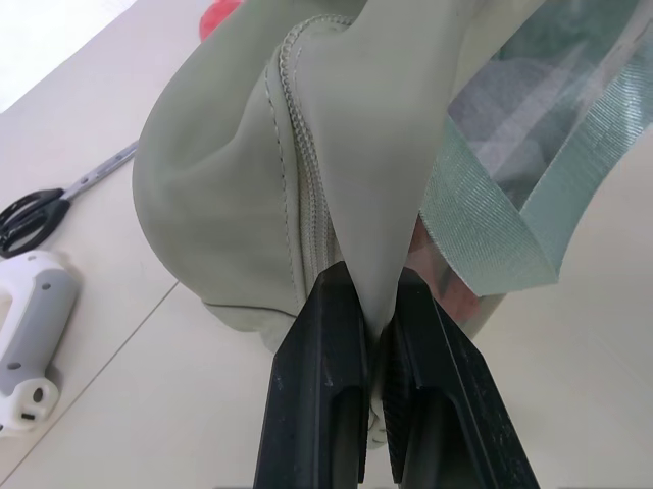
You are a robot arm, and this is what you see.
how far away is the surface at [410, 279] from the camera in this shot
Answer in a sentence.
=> It's about 7.7 centimeters away.
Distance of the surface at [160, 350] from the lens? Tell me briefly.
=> 24.3 centimeters.
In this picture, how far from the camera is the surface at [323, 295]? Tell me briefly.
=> 6.9 centimeters, roughly.
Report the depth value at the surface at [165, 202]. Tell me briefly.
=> 11.3 centimeters.
